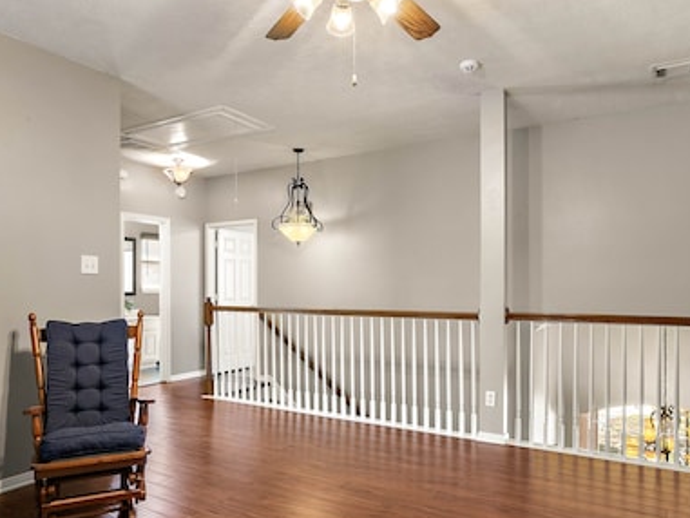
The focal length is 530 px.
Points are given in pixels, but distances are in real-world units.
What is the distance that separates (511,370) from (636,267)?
1429mm

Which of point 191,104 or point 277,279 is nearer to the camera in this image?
point 191,104

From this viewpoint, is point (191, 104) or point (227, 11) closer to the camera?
point (227, 11)

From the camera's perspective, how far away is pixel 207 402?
17.3 ft

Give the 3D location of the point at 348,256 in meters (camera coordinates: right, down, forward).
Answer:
(0.03, -0.02, 6.28)

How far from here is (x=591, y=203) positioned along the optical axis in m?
4.92

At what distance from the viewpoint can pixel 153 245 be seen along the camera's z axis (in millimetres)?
8037

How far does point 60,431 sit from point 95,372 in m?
0.44

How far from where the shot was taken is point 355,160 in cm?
626

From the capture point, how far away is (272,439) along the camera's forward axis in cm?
404

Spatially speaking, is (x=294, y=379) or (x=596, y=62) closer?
(x=596, y=62)

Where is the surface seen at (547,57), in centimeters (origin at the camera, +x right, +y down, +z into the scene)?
(131, -130, 355)

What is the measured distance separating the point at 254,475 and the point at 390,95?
2969mm

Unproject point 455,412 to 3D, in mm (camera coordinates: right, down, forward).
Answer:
(1155, 1623, 5538)

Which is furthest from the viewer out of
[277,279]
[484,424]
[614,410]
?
[277,279]

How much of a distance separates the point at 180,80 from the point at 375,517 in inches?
122

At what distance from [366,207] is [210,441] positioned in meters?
3.24

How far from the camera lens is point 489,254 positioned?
13.6ft

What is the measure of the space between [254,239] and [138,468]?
471 cm

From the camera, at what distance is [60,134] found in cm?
330

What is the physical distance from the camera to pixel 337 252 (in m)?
6.36

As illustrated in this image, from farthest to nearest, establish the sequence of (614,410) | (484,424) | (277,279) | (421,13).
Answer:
(277,279)
(614,410)
(484,424)
(421,13)

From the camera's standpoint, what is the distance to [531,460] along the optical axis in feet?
11.8
